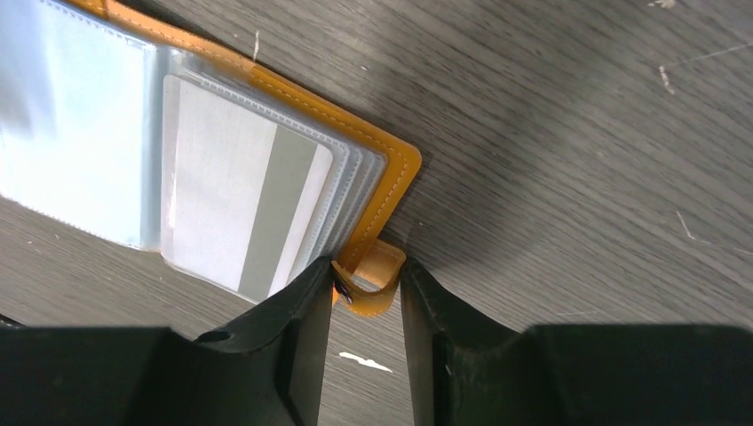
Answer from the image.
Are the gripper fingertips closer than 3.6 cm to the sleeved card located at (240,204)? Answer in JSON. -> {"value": false}
